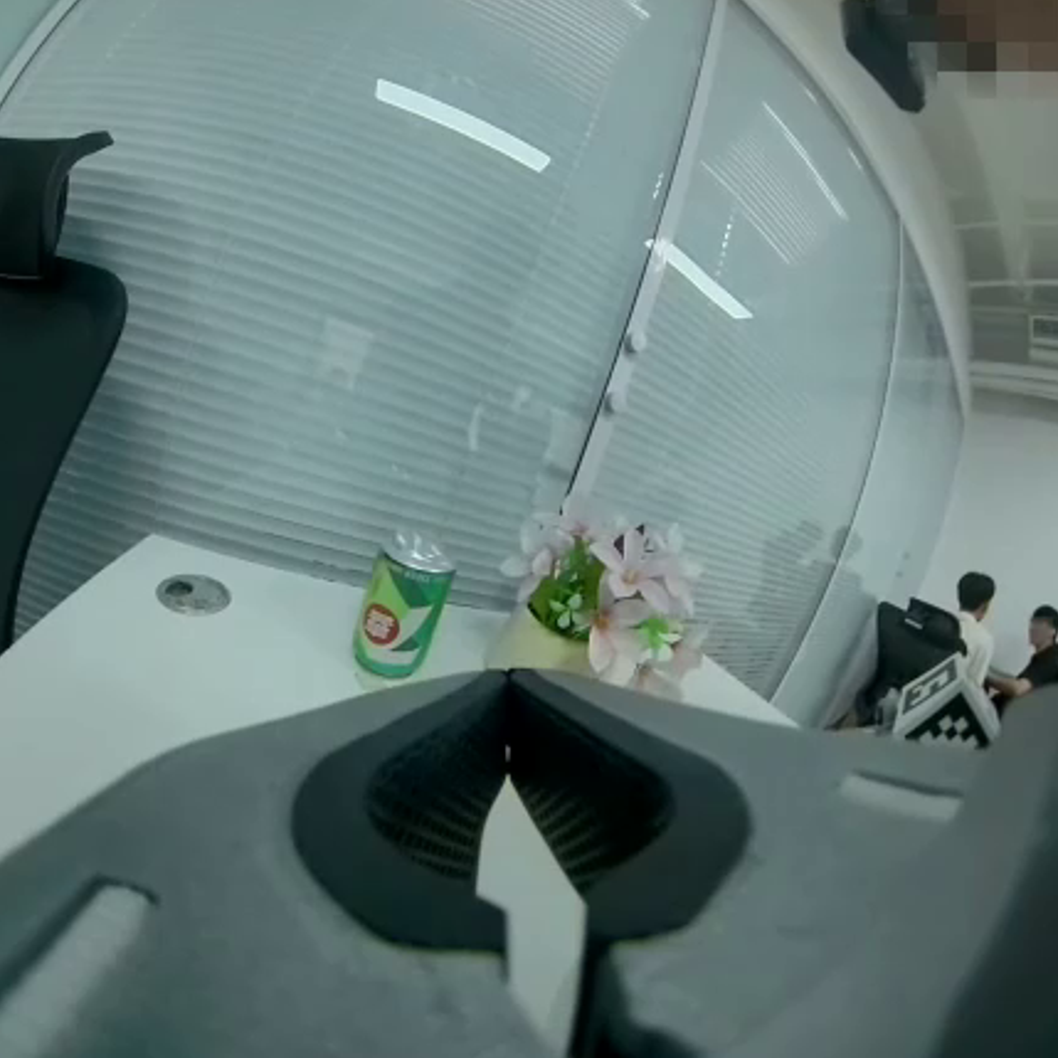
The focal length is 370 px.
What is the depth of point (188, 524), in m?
0.376
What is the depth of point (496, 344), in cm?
46.3
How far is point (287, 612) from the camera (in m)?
0.311
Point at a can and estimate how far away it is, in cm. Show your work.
Pixel: (403, 602)
Edges: (367, 593), (437, 616)
Apparent span = √((437 - 367)² + (616 - 593)²) = 74 px
True span ≈ 5.8 cm
Distance = focal length · true span / apparent span = 370 · 5.8 / 74 = 29.0 cm
